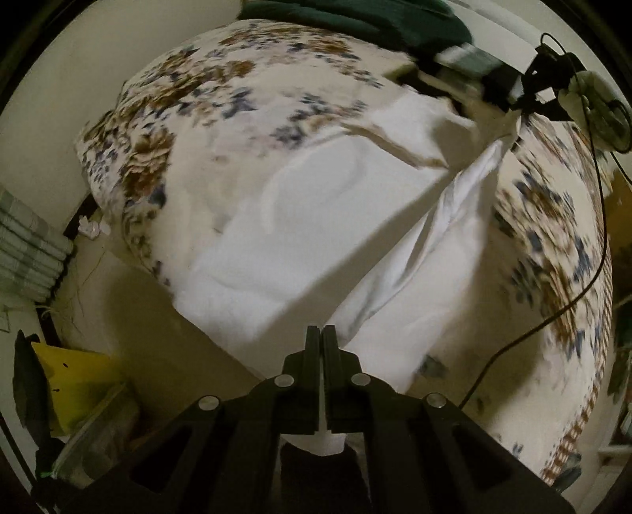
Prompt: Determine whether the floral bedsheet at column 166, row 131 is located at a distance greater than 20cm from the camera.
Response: Yep.

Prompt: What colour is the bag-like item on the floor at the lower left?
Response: Yellow

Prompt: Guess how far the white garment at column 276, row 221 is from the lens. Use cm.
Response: 29.4cm.

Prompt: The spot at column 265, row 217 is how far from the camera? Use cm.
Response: 29.6cm.

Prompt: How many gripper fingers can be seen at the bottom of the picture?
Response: Two

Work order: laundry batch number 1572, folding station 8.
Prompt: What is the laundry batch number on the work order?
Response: 1572

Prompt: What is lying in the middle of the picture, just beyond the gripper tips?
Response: It is a piece of white cloth that looks like a garment.

